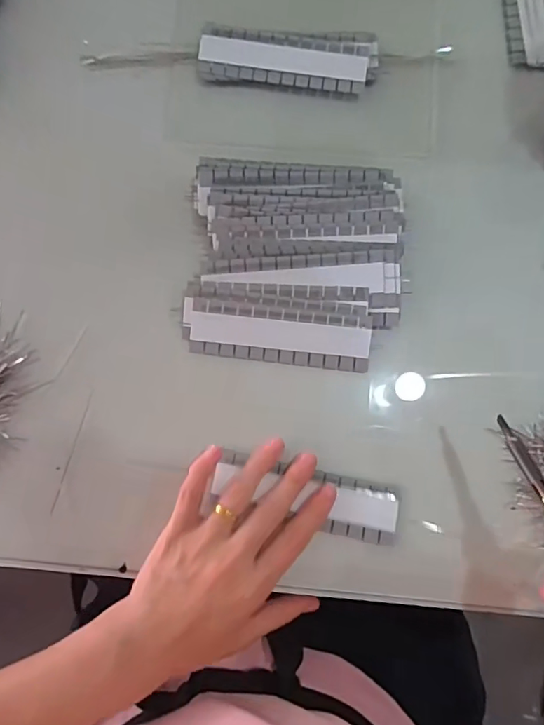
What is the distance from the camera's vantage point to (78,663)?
28.6cm

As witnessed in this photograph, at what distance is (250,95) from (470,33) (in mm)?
180

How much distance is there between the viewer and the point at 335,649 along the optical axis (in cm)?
37.1

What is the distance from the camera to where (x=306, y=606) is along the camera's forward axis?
0.35m

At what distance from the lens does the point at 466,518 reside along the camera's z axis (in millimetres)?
342

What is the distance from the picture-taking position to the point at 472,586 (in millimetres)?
333

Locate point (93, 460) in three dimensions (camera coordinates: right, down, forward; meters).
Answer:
(-0.125, 0.068, 0.349)

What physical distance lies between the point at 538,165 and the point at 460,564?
29.4 centimetres

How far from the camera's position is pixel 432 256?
358 mm

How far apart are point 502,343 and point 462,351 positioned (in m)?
0.03

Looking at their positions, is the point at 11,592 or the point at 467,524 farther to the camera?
the point at 11,592

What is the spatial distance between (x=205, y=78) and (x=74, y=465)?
0.988ft

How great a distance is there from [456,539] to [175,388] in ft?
0.72

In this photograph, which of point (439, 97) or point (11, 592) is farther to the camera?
point (11, 592)

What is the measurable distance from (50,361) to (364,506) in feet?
0.79

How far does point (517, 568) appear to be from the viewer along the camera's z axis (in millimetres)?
333

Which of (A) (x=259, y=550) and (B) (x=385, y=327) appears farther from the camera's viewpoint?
(B) (x=385, y=327)

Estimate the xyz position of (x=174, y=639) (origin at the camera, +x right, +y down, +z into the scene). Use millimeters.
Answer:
(-58, 163, 295)

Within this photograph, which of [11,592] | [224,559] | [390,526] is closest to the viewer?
[224,559]

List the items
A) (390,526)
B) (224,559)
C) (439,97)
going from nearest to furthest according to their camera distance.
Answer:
1. (224,559)
2. (390,526)
3. (439,97)

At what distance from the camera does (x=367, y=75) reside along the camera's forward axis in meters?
0.38

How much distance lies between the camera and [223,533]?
1.017ft

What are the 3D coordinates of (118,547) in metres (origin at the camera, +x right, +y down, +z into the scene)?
(-0.105, 0.126, 0.342)
